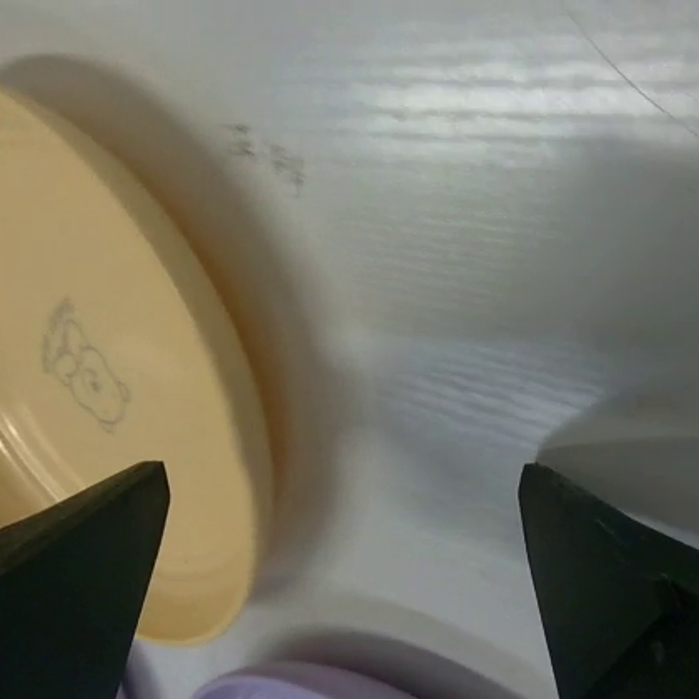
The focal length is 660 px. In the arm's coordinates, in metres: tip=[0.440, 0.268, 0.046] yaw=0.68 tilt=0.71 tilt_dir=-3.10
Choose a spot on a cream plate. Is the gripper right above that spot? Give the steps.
Cream plate: pixel (60, 337)
Where the gripper would land: (394, 436)
Gap right in the picture ≈ -0.138 m
Gap up in the picture ≈ -0.003 m
Picture right, in the arm's axes = (cos(yaw), sin(yaw)) = (cos(0.68), sin(0.68)) = (0.778, 0.629)
Picture up, in the arm's axes = (-sin(yaw), cos(yaw)) = (-0.629, 0.778)
Move = gap right × picture right + gap up × picture up = -0.138 × (0.778, 0.629) + (-0.003) × (-0.629, 0.778) = (-0.105, -0.089) m
New position = tip + move = (0.440, 0.268) + (-0.105, -0.089) = (0.335, 0.179) m
Distance to move = √((-0.105)² + (-0.089)²) = 0.138 m
Lined up (within 0.02 m)? 0.138 ≥ 0.02, so no
